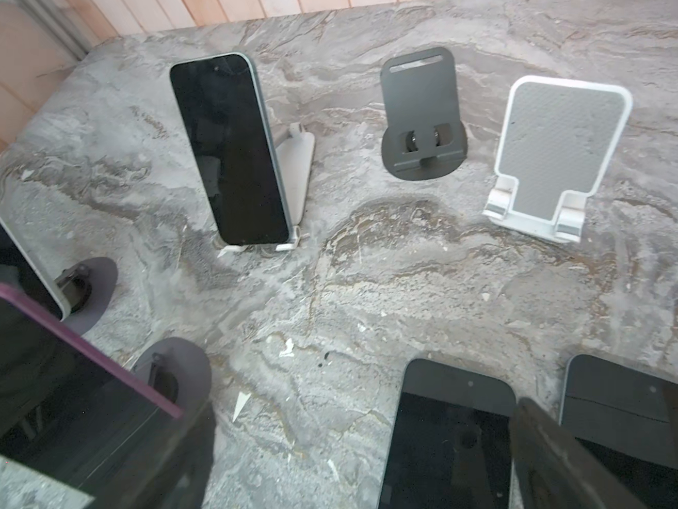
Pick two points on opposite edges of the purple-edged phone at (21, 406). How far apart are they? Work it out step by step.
Real size ≈ 8.0 cm
Opposite edges: (0, 454), (60, 322)
Apparent size = √((60 - 0)² + (454 - 322)²) = 145 px
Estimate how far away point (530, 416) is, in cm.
8.8
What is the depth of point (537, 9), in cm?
39.7
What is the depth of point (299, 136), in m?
0.366
